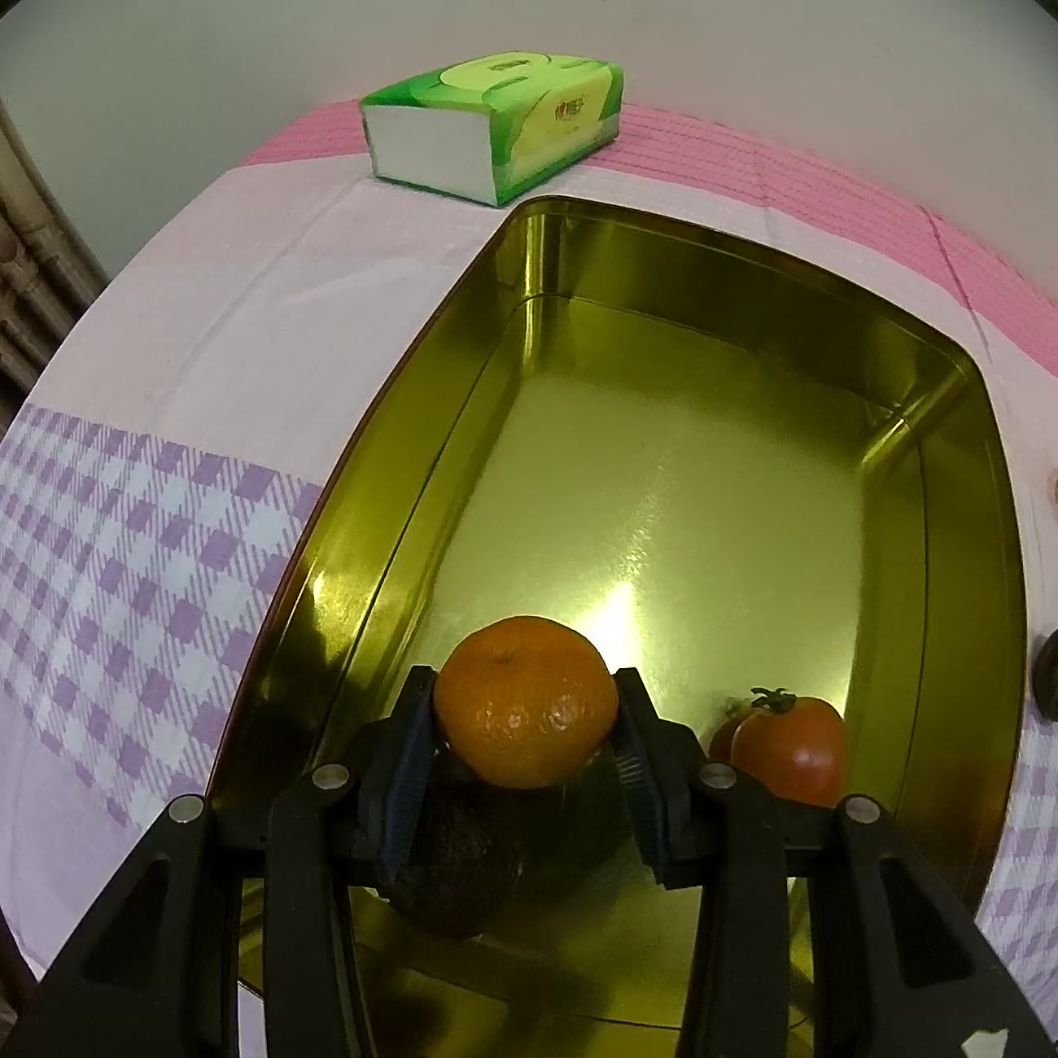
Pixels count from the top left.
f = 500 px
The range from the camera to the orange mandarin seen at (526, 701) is 9.6 cm.
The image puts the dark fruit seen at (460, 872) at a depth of 8.8 cm.
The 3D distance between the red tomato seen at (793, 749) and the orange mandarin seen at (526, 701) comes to 6.4 cm.
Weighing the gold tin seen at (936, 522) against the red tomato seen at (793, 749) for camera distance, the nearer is the red tomato.
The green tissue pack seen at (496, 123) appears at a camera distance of 17.0 cm.
